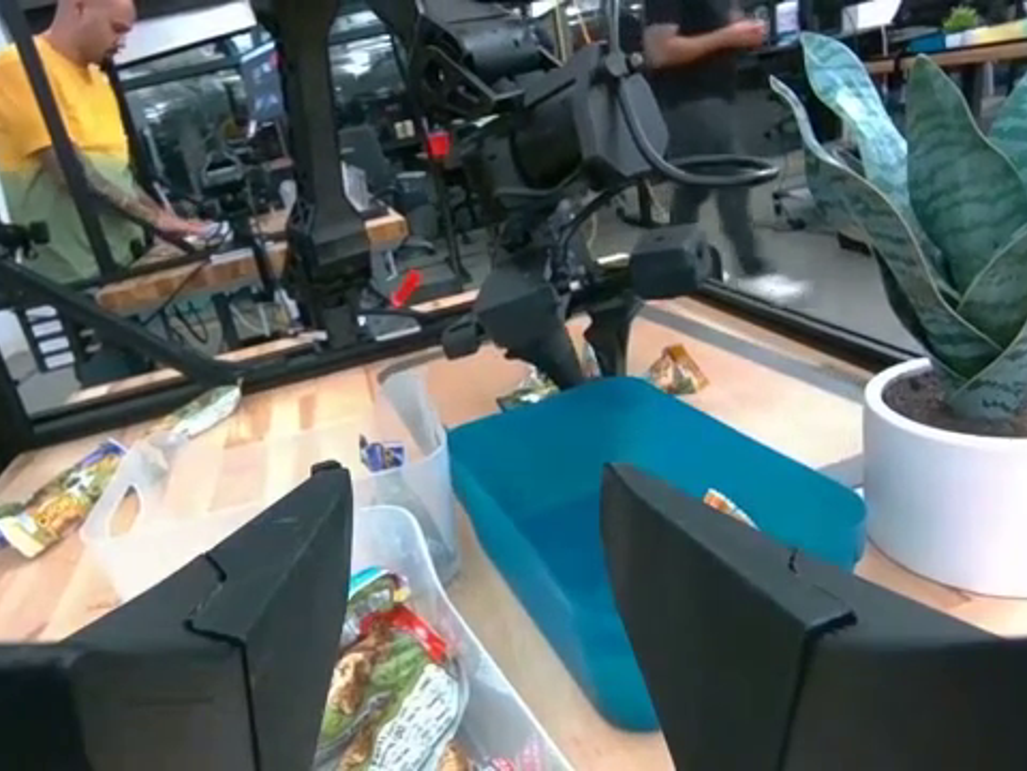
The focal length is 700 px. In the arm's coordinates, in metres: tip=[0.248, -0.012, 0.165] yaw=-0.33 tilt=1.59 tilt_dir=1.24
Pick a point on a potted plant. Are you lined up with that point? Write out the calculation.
Potted plant: at (980, 210)
Going straight down, the gripper lands: below the picture
Error right in the picture ~ 0.206 m
Error up in the picture ~ 0.179 m
Picture right, in the arm's axes = (cos(yaw), sin(yaw)) = (cos(-0.33), sin(-0.33)) = (0.946, -0.324)
Picture up, in the arm's axes = (-sin(yaw), cos(yaw)) = (0.324, 0.946)
Move = error right * picture right + error up * picture up = 0.206 * (0.946, -0.324) + 0.179 * (0.324, 0.946) = (0.253, 0.103) m
New position = tip + move = (0.248, -0.012) + (0.253, 0.103) = (0.501, 0.091) m
Distance to move = sqrt(0.253**2 + 0.103**2) = 0.273 m
Lined up (within 0.02 m)? 0.273 >= 0.02, so no
